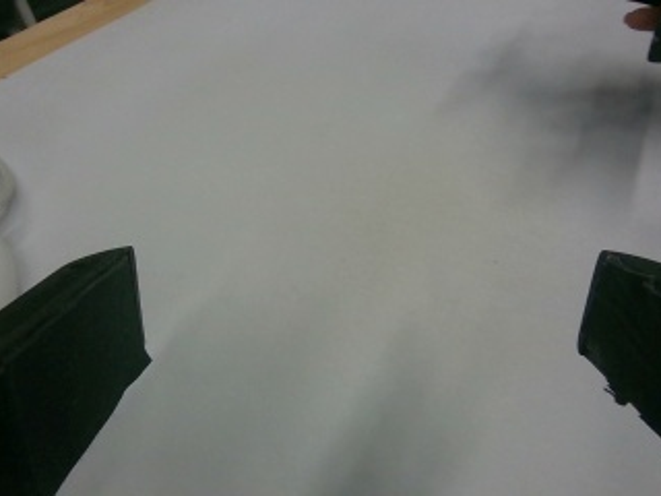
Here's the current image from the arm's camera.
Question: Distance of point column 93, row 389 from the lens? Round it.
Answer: Approximately 7 centimeters.

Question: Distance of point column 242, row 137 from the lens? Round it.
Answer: Approximately 30 centimeters.

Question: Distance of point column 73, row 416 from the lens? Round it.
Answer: Approximately 7 centimeters.

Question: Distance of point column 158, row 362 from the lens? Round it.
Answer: Approximately 20 centimeters.

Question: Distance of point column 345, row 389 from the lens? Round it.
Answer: Approximately 20 centimeters.

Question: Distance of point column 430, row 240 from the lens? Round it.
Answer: Approximately 25 centimeters.

